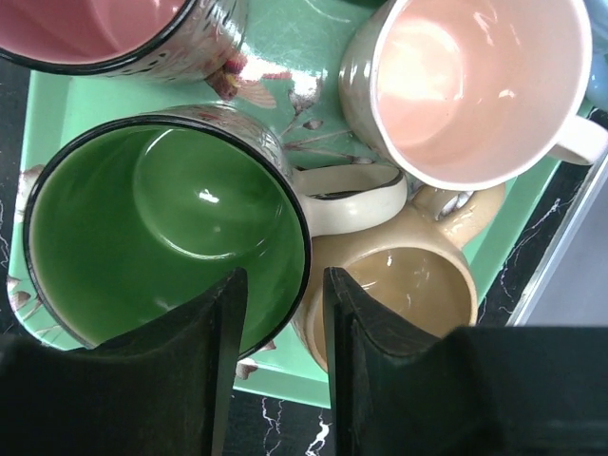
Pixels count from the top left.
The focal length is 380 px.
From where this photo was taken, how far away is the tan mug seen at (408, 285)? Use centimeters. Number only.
23.8
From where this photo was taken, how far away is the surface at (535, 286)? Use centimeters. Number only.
29.7
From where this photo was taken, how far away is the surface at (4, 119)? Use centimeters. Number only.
21.6
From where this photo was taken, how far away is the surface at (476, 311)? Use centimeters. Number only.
18.0
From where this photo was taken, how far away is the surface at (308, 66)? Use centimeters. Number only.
21.7
